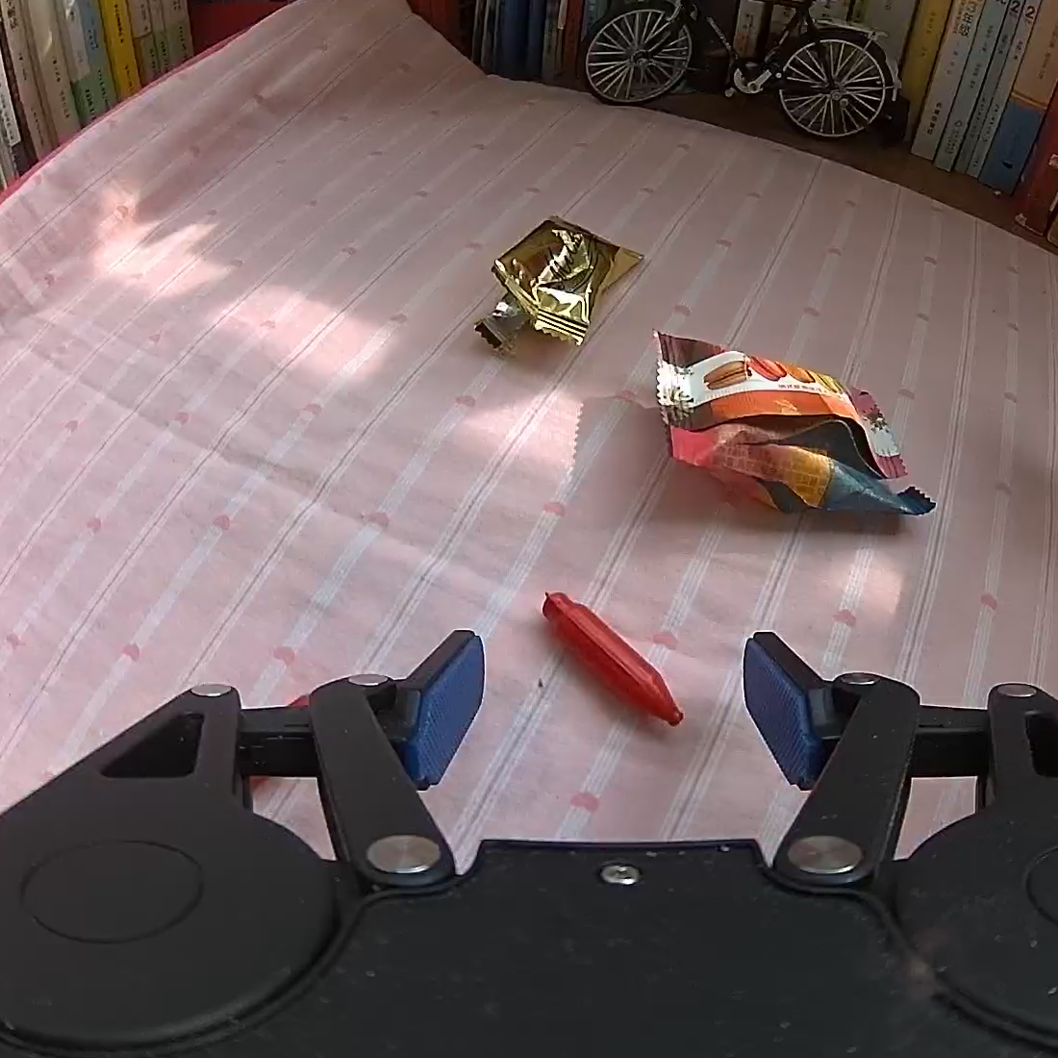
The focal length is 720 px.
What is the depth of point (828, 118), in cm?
36.4
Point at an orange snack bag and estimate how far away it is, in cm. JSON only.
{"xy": [782, 429], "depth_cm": 19.5}
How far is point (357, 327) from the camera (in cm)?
24.5
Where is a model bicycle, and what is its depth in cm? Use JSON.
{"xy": [739, 68], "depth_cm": 35.6}
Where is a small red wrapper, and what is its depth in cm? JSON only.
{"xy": [612, 661], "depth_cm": 17.3}
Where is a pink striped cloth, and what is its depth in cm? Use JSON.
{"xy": [191, 463], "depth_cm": 20.6}
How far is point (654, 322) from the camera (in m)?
0.257
